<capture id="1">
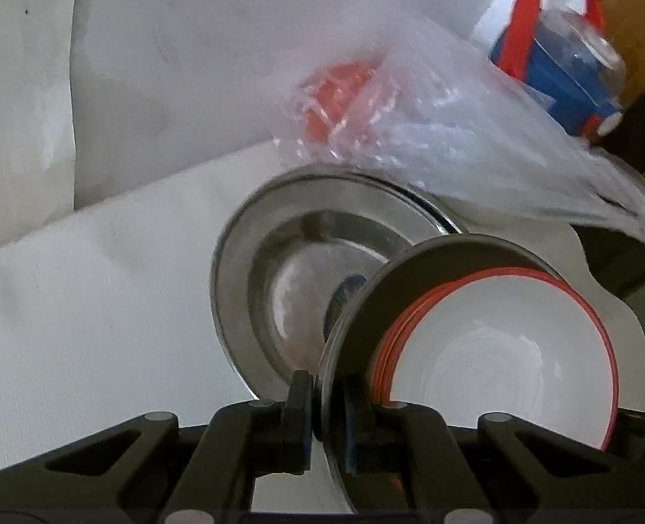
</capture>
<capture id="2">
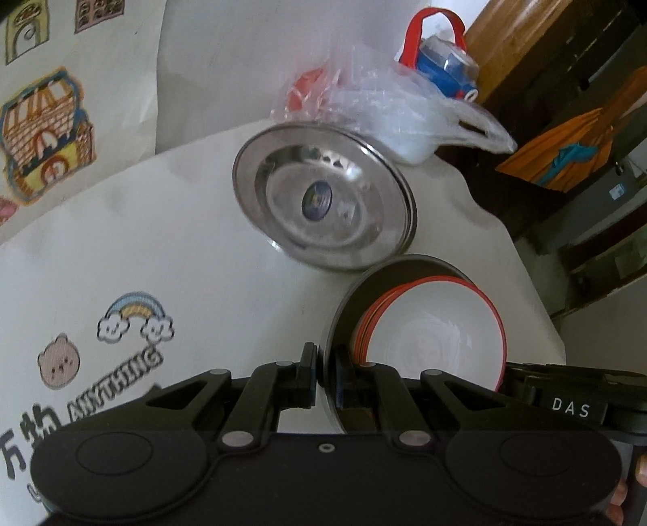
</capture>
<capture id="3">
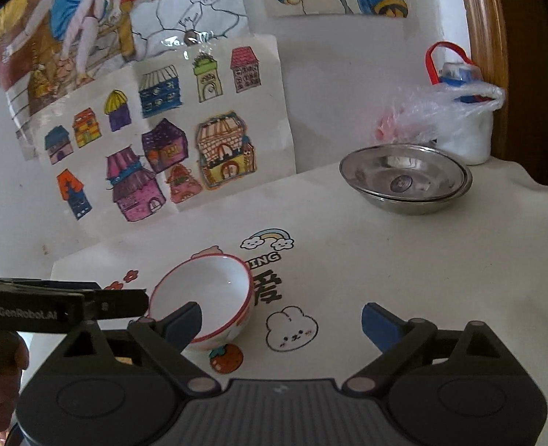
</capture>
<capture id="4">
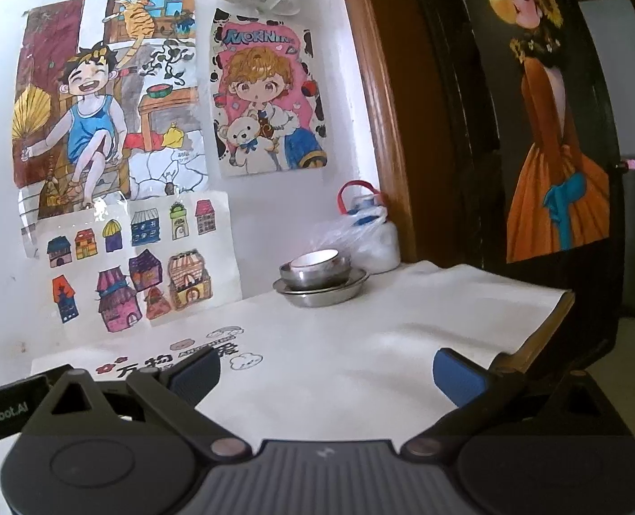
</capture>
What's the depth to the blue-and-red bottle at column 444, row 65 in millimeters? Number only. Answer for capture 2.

233

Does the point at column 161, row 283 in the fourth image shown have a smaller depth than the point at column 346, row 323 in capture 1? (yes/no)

No

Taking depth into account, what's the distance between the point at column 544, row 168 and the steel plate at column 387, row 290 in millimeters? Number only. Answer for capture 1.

126

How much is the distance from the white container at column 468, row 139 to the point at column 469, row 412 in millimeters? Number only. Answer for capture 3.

406

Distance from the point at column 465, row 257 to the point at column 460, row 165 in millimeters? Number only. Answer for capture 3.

144

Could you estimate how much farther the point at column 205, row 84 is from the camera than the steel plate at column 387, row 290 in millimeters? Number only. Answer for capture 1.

88

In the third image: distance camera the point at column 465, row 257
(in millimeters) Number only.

207

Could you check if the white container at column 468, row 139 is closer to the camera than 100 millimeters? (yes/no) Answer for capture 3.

No

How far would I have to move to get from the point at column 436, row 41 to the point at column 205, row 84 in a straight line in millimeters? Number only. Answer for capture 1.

129

